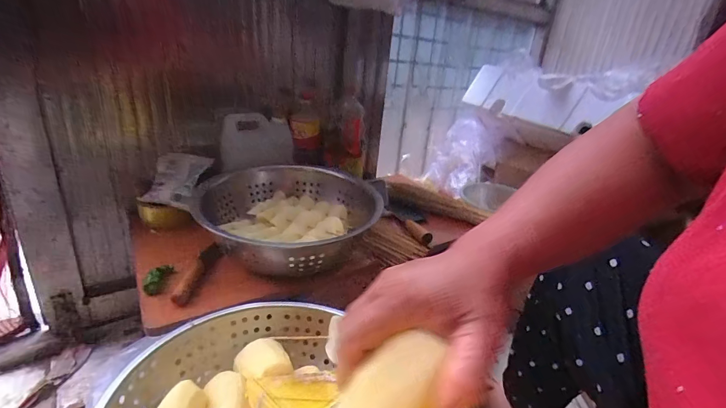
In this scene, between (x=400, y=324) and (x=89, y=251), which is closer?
(x=400, y=324)

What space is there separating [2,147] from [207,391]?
603 mm

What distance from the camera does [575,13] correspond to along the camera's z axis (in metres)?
1.42

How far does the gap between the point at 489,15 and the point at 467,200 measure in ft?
2.45

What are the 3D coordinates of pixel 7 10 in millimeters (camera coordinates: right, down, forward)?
(-661, -360, 682)

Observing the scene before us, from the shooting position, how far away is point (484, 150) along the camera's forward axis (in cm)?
135.7

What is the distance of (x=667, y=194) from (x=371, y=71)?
3.141 feet

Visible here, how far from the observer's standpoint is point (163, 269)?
0.65 metres

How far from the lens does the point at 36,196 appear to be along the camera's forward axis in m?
0.71

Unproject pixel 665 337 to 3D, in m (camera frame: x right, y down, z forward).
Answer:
(0.160, 0.071, 0.194)

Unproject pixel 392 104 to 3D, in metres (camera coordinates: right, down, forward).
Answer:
(0.098, -0.333, 1.234)

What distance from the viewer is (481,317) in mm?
225

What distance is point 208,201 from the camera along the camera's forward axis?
0.76 meters

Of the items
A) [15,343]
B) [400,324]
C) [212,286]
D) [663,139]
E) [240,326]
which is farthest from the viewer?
[15,343]

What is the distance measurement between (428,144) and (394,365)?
125.5cm

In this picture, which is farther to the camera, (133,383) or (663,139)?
(133,383)

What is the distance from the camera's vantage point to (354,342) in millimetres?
234

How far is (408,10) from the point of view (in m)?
1.15

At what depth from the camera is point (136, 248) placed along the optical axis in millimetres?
774

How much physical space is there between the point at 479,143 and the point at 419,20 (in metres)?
0.49

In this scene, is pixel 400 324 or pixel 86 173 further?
pixel 86 173

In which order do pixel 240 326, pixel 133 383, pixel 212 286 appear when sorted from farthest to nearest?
pixel 212 286 > pixel 240 326 > pixel 133 383

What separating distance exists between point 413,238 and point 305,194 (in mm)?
282
